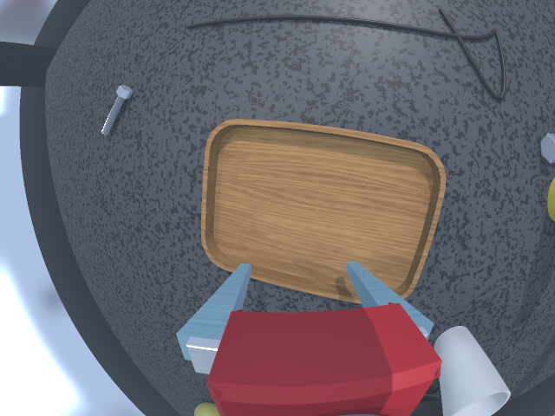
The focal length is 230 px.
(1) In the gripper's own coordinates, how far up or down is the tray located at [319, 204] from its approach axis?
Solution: Up by 37 mm.
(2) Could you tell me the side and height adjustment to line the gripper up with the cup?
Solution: Right by 148 mm / down by 91 mm.
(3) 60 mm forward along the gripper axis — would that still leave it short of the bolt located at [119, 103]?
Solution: Yes.
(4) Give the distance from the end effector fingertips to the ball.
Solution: 395 mm.
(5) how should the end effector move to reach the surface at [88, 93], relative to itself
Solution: Left by 337 mm / up by 212 mm / forward by 136 mm.
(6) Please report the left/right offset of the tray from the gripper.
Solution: Right by 19 mm.
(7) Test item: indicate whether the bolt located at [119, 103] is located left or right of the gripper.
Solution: Left.
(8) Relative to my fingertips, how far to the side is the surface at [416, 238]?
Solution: Right by 103 mm.
